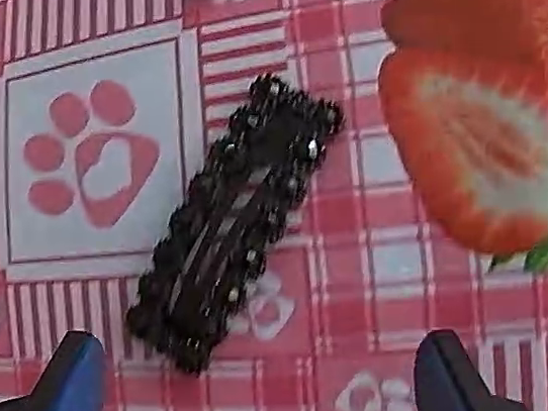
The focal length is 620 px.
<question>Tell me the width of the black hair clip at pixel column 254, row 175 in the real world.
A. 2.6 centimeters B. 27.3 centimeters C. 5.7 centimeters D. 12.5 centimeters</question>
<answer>A. 2.6 centimeters</answer>
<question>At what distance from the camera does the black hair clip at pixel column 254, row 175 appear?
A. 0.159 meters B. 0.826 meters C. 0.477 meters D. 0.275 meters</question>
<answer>A. 0.159 meters</answer>
